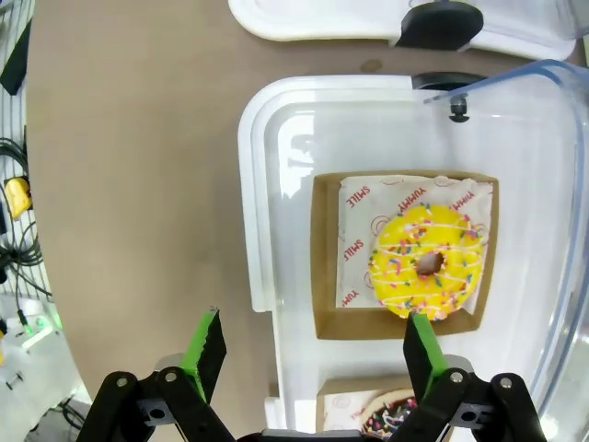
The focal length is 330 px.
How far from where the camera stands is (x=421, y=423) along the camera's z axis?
0.250ft

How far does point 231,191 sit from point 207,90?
87mm

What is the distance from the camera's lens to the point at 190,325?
0.997 feet

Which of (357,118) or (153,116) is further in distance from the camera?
(153,116)

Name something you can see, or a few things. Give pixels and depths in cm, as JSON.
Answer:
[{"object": "yellow sprinkled donut", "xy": [429, 261], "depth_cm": 25.0}]

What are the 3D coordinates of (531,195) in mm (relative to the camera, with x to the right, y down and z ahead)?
(212, -30, 245)

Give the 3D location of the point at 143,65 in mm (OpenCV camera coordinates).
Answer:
(-133, -143, 247)

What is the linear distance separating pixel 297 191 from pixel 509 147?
18.6 cm

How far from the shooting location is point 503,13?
202mm

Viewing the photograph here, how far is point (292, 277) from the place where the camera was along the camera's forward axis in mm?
275

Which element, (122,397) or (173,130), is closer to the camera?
(122,397)

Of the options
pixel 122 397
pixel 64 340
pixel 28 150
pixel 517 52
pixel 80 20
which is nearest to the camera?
pixel 122 397

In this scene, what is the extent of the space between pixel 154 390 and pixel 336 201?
19.3 centimetres

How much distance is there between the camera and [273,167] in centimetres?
24.7

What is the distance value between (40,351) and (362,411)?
0.519 metres

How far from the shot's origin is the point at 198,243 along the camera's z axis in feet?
0.925

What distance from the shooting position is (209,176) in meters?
0.267

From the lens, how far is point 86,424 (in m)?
0.074
